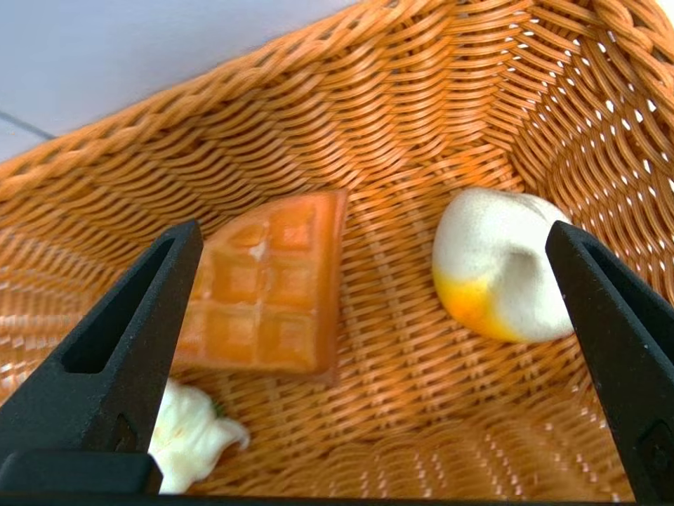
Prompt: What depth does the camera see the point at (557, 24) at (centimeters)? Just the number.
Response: 16.3

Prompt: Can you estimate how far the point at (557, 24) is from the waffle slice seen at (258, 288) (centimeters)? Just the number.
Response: 15.2

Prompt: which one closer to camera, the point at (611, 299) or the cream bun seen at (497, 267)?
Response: point at (611, 299)

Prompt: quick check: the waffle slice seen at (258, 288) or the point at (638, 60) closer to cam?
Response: point at (638, 60)

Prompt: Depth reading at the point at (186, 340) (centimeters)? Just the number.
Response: 19.9

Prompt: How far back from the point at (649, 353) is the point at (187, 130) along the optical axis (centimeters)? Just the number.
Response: 9.8

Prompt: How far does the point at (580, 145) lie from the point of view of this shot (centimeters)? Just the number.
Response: 18.0

